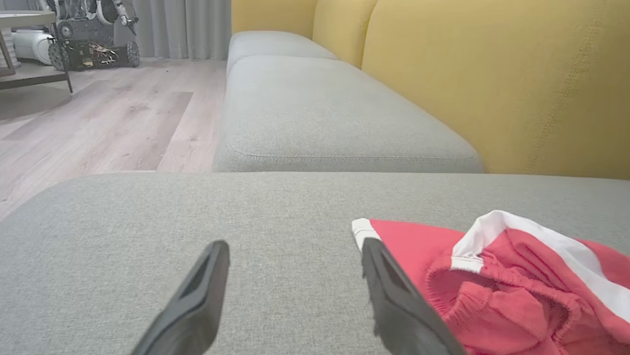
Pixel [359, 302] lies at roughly 10.2 inches from the camera.
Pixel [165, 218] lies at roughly 13.6 inches from the camera.
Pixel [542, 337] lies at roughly 7.8 inches from the camera.
